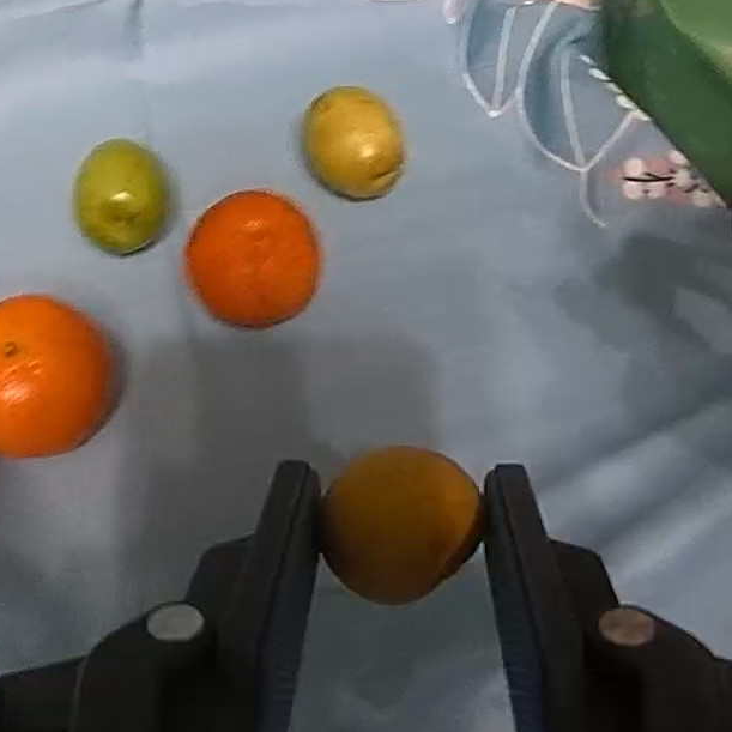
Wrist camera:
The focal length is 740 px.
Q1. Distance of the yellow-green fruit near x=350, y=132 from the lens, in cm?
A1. 25.3 centimeters

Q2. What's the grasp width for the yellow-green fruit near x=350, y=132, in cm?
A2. 3.7 centimeters

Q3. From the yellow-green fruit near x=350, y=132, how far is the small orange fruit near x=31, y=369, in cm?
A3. 13.7 centimeters

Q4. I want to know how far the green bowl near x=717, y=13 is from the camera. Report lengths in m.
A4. 0.364 meters

